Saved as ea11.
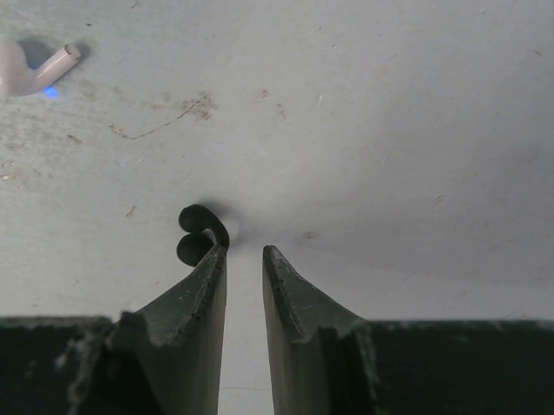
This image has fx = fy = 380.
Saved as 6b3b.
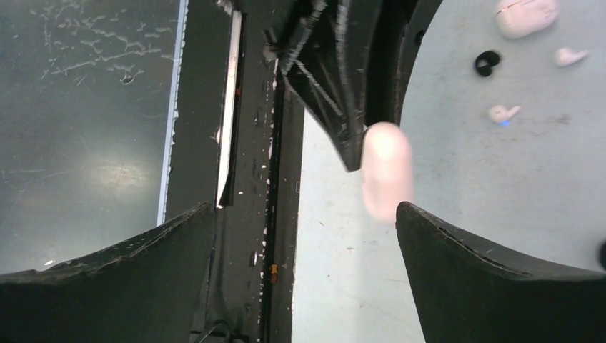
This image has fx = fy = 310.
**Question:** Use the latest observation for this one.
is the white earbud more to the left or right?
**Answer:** right

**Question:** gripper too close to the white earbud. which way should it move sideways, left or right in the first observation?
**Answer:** right

